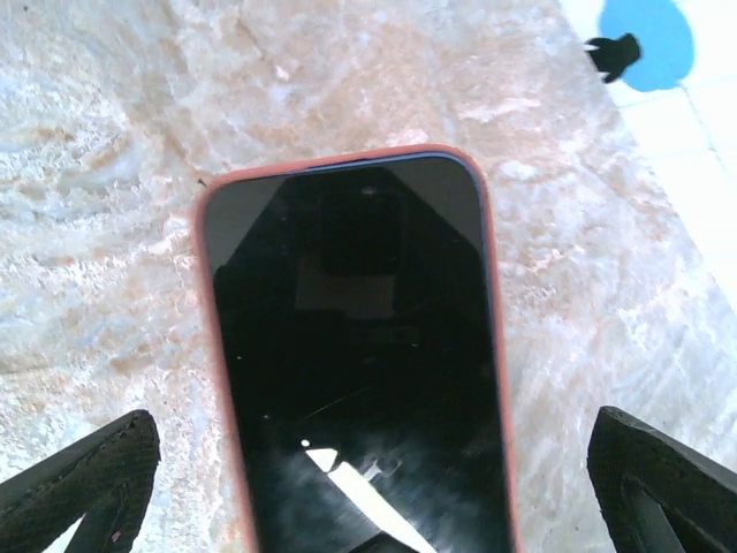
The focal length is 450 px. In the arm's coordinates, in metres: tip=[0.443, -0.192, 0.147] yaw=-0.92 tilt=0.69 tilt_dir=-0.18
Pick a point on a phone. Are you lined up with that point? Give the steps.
Phone: at (363, 369)
Going straight down, the gripper lands at: (339, 413)
Error right in the image ≈ 0.006 m
Error up in the image ≈ 0.011 m
Image right, in the arm's axes = (cos(yaw), sin(yaw)) = (cos(-0.92), sin(-0.92)) = (0.606, -0.796)
Image up, in the arm's axes = (-sin(yaw), cos(yaw)) = (0.796, 0.606)
Move = error right × image right + error up × image up = 0.006 × (0.606, -0.796) + 0.011 × (0.796, 0.606) = (0.012, 0.002) m
Target = tip + move = (0.443, -0.192) + (0.012, 0.002) = (0.455, -0.190) m
Length of the move = √(0.012² + 0.002²) = 0.012 m
Lined up (within 0.02 m)? 0.012 < 0.02, so yes
